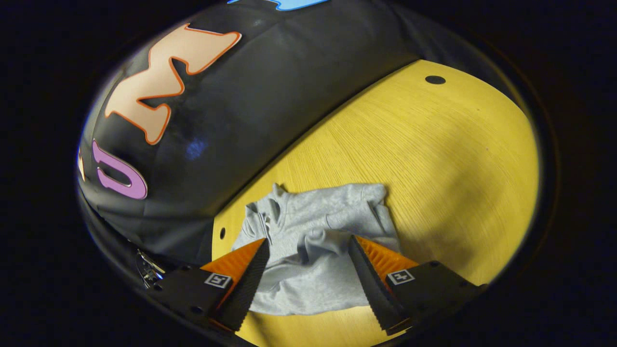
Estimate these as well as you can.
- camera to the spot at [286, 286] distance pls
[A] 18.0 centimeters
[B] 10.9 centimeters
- [A] 18.0 centimeters
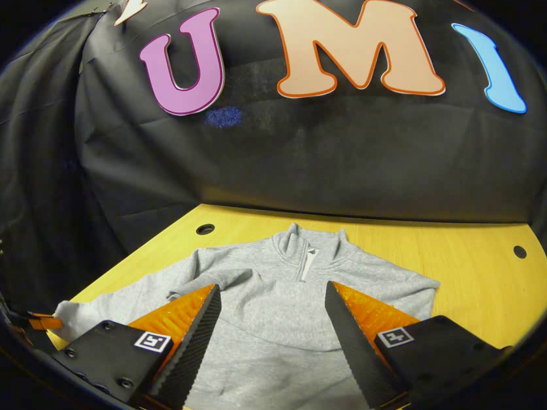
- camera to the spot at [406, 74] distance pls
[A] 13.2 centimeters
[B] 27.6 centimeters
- [B] 27.6 centimeters
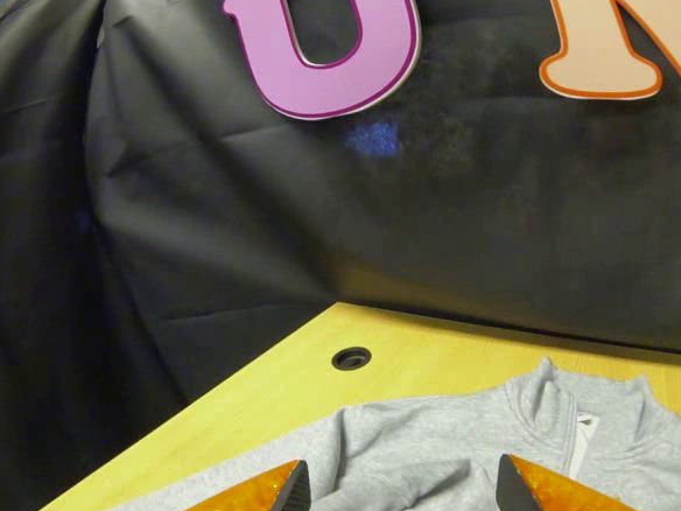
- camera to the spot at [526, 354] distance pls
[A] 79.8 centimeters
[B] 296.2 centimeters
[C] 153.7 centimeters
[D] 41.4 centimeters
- [D] 41.4 centimeters
